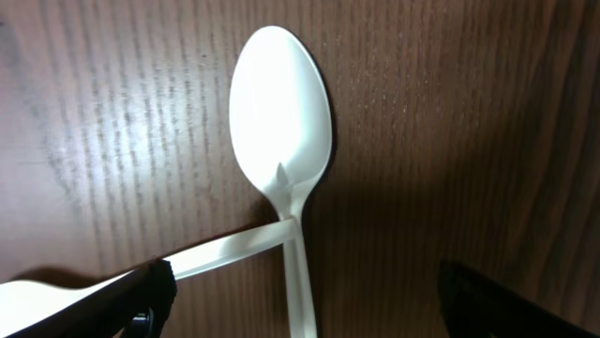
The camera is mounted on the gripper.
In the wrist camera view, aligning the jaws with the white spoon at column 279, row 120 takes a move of 1 centimetre to the left and 4 centimetres up.
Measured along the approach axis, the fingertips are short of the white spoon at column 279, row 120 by 4 centimetres.
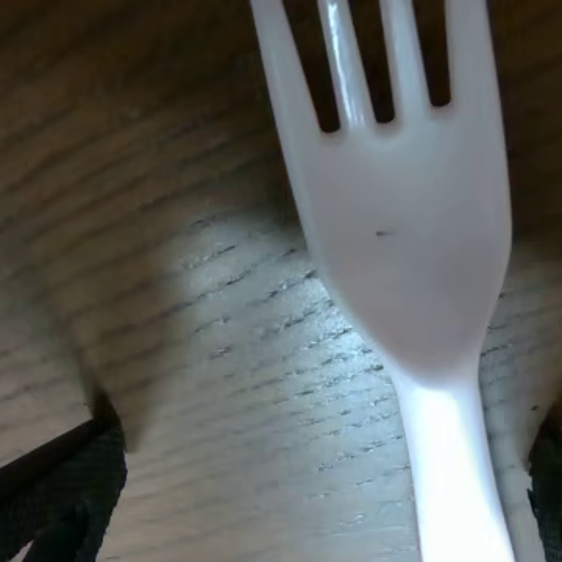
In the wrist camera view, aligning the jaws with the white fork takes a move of 1 centimetre to the right and 6 centimetres up.
